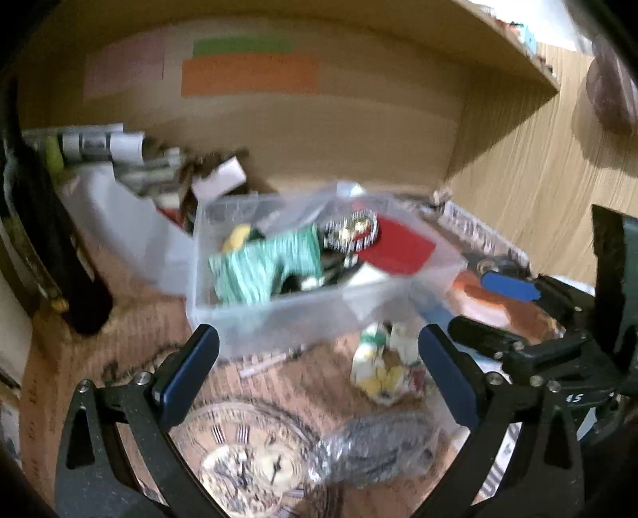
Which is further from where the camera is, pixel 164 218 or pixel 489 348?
pixel 164 218

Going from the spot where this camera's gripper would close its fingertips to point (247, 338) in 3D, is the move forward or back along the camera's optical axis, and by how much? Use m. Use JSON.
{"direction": "forward", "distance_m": 0.040}

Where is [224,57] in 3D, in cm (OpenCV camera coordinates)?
(-13.3, -28.1, 23.9)

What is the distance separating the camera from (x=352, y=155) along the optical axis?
403 millimetres

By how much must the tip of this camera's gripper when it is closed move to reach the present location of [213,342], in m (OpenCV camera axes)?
(-0.047, 0.003, -0.033)

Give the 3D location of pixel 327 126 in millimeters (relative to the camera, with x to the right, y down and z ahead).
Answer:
(15, -213, 358)

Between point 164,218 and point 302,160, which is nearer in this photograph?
point 164,218

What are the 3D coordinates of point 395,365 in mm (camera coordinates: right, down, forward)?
(65, 93, 187)

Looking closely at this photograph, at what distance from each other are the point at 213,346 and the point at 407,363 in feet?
0.532

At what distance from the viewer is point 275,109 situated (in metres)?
0.316

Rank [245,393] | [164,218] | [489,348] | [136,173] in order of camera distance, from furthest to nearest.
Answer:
[164,218] > [136,173] > [245,393] > [489,348]

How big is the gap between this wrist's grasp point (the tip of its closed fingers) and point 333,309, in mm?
55

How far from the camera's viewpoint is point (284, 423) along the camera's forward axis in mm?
153

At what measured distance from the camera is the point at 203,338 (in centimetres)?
9.1

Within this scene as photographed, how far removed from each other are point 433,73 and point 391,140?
16.9 cm

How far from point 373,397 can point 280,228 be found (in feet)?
0.799

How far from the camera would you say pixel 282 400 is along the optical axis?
0.556 ft

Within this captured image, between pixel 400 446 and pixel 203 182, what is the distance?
1.131 ft

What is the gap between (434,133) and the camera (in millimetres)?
410

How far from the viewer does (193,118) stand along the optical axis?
0.282 metres

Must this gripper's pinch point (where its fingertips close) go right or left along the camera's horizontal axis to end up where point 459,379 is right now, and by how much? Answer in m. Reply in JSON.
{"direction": "right", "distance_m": 0.049}

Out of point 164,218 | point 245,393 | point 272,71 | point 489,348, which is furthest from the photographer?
point 272,71

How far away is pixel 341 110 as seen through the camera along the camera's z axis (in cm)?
34.6

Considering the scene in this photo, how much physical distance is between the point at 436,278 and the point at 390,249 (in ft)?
0.175

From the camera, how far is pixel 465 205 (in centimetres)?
44.5

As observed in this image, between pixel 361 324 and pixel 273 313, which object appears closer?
pixel 273 313

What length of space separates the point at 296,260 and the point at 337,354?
0.094 m
